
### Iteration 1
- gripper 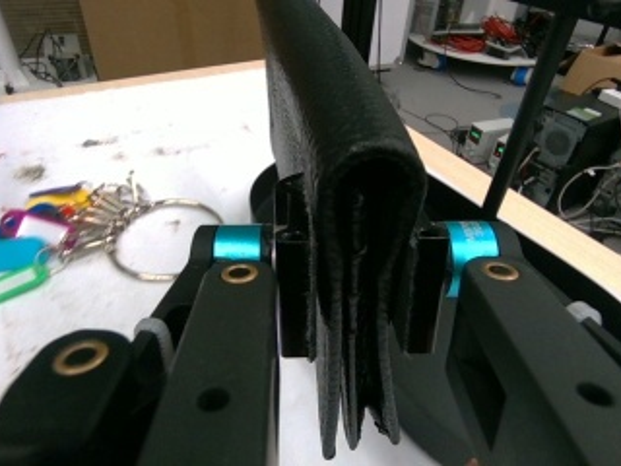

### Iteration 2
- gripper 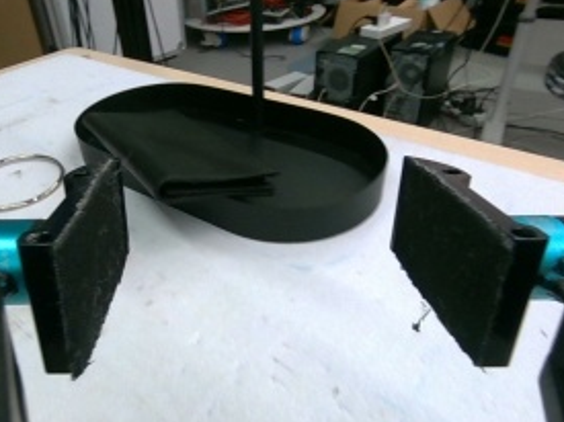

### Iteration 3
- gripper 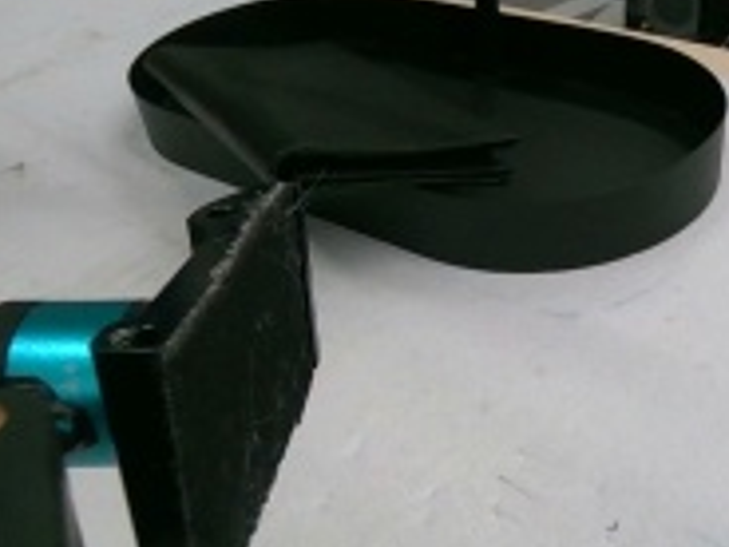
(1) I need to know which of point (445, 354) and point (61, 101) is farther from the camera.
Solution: point (61, 101)
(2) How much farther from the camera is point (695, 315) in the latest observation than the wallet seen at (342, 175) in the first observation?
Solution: 0.19 metres
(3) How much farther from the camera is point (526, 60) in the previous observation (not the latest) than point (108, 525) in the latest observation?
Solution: 1.38 metres
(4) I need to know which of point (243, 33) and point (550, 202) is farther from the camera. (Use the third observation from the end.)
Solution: point (243, 33)
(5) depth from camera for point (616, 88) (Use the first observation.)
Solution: 1.41 metres
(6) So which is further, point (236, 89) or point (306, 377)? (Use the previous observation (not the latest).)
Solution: point (236, 89)
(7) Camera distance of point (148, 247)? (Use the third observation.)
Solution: 0.36 metres
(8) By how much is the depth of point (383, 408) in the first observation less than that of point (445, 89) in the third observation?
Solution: 0.35 metres
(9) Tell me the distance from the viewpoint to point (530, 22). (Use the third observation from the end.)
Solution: 2.71 metres
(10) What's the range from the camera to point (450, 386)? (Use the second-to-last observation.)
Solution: 0.22 metres
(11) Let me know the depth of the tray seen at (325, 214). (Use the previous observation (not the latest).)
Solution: 0.30 metres
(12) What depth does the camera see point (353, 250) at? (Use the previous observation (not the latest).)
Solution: 0.30 metres
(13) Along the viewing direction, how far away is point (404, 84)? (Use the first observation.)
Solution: 2.43 metres
